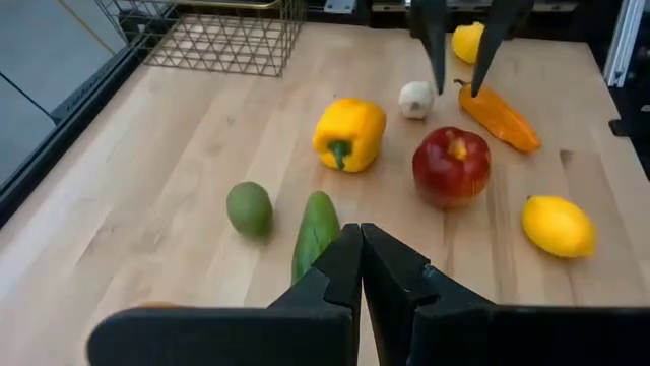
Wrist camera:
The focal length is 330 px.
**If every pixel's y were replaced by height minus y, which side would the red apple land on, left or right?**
right

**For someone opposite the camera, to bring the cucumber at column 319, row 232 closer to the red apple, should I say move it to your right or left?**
left

